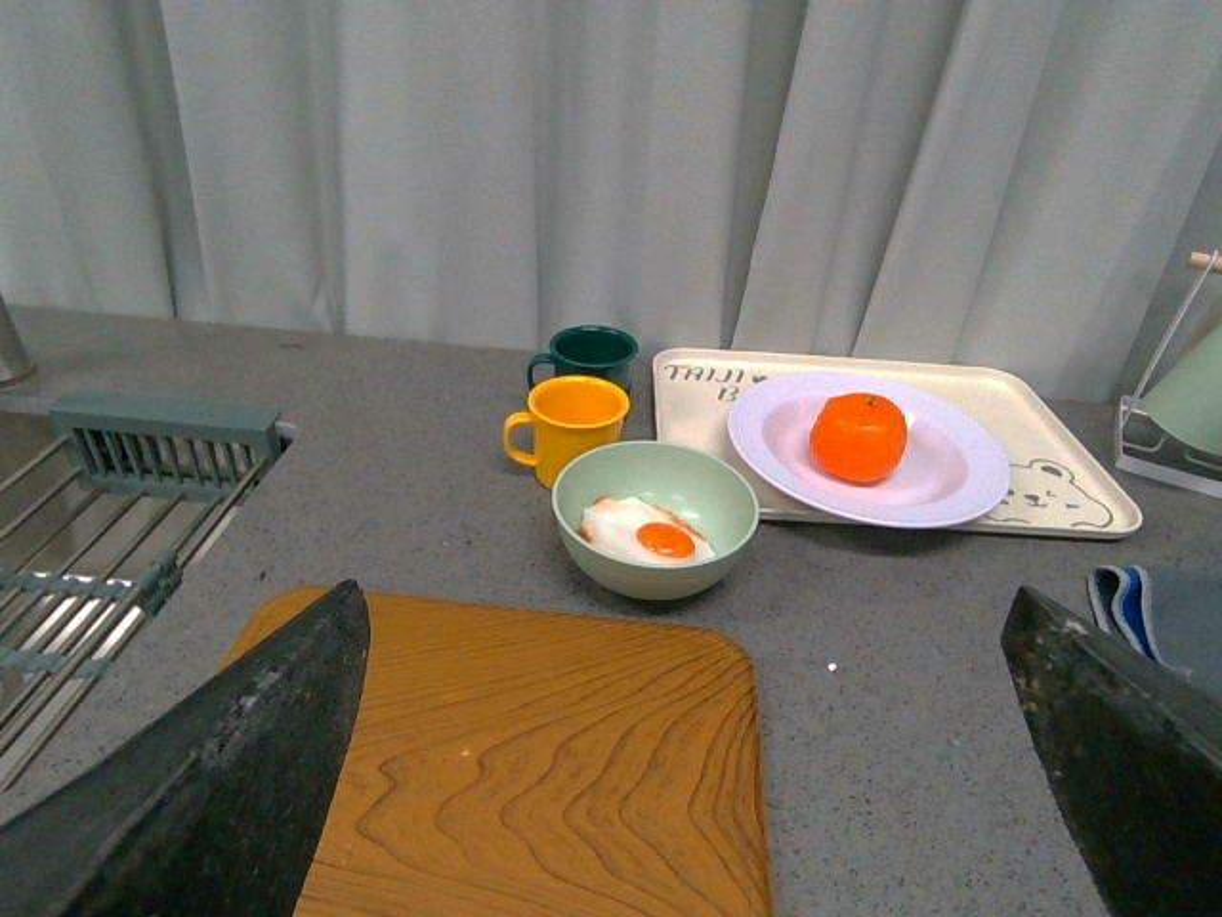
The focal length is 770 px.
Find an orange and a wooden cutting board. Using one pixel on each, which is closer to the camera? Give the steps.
Orange: at (860, 434), depth ≈ 58.1 cm
Wooden cutting board: at (545, 763), depth ≈ 37.9 cm
Comparison: 37.9 < 58.1
Closer to the camera: wooden cutting board
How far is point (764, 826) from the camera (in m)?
0.359
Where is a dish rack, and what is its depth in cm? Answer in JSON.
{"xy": [142, 476], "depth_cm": 67.8}
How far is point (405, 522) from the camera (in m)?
0.552
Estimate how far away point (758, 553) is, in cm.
54.5
